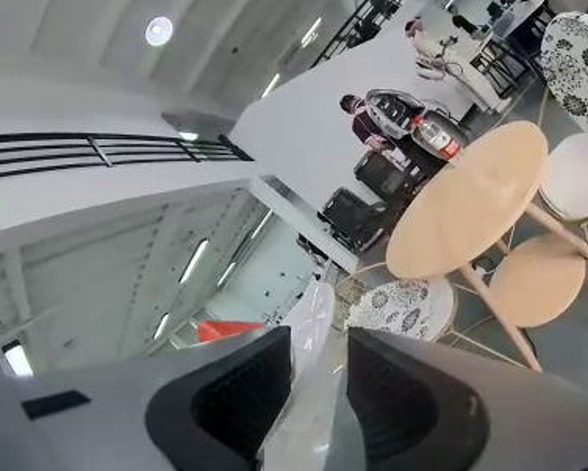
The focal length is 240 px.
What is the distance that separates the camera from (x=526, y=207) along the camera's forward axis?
0.31 meters

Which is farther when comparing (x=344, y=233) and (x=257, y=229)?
(x=257, y=229)

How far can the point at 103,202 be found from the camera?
1627 millimetres

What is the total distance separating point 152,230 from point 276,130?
2.78m

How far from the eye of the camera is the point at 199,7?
3369 millimetres

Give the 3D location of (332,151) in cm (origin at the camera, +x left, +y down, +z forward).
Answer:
(-65.8, -147.1, 391.9)

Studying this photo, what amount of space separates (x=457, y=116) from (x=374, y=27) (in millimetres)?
3213

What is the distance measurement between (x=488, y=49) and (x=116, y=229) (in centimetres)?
513.8

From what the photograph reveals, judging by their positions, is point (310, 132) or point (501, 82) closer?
point (501, 82)

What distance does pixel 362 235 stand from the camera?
3712mm

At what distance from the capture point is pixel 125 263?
2.81m

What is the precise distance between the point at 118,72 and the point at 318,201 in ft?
14.23

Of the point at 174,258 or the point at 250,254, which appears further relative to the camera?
the point at 250,254

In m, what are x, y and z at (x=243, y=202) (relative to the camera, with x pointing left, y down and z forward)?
(1.075, -0.683, 4.918)

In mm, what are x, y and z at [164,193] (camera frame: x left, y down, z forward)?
(1314, -410, 2243)

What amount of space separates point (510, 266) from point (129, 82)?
5.61m

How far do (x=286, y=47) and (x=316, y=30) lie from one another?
1.00 metres

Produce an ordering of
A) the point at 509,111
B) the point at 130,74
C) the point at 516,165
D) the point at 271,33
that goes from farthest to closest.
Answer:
the point at 271,33 → the point at 130,74 → the point at 509,111 → the point at 516,165

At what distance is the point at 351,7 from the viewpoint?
173.52 inches

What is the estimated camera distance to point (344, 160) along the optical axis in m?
3.88

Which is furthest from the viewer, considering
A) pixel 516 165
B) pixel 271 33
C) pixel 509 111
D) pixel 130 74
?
pixel 271 33

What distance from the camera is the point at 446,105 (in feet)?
9.83

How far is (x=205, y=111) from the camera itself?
16.349ft
